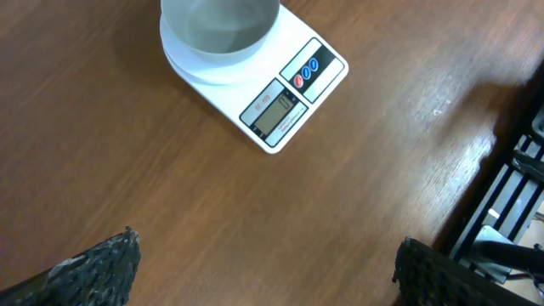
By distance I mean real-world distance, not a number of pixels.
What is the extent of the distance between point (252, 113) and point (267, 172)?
0.239 feet

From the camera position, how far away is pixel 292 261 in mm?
323

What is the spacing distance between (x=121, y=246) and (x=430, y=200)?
35.6 centimetres

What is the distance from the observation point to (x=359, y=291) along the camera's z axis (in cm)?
32.1

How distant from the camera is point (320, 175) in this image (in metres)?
0.340

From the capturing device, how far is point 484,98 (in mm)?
367

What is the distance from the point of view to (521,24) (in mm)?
388

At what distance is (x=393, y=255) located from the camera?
0.330m

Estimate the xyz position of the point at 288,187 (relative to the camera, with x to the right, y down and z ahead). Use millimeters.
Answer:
(20, 41, 336)

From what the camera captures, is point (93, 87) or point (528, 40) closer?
point (93, 87)

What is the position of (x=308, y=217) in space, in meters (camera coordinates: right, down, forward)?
(0.044, 0.076, 0.331)

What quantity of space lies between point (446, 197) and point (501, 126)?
127 millimetres

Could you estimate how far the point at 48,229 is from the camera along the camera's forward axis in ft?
1.037

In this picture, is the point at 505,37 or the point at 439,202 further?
the point at 505,37

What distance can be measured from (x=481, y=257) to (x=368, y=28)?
313 mm

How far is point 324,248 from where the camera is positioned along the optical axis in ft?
1.072
